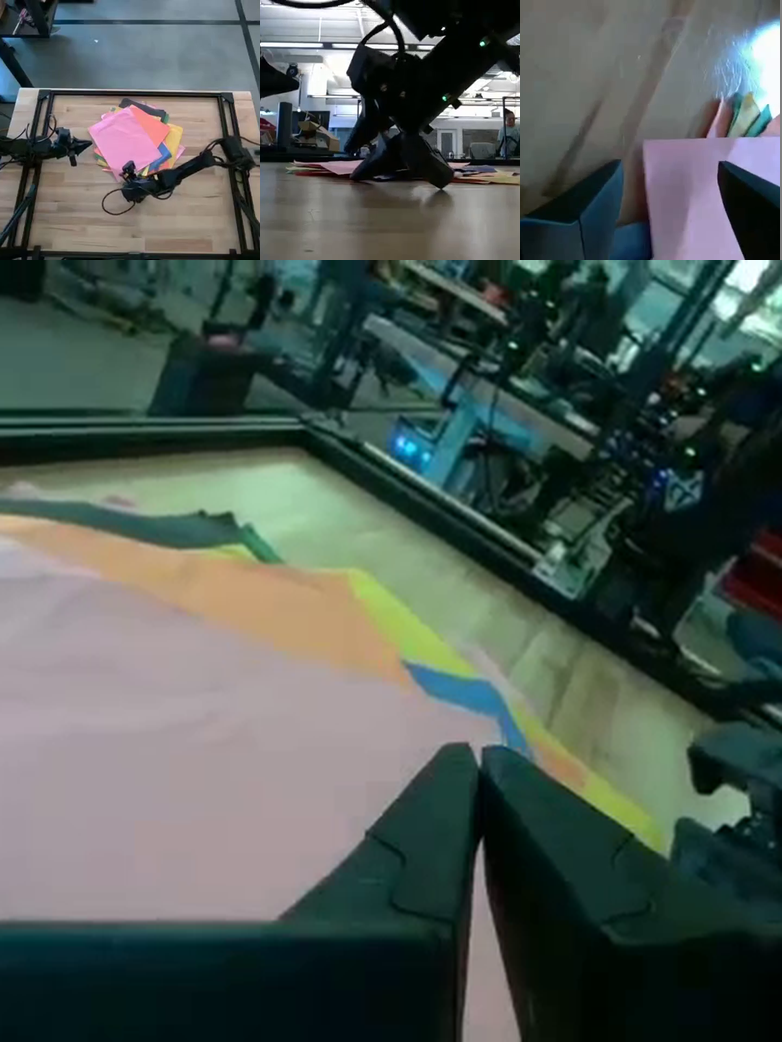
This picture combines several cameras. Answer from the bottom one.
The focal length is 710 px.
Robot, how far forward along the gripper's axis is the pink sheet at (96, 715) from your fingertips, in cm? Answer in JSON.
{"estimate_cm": 17.3}
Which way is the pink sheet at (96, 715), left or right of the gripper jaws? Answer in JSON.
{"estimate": "left"}
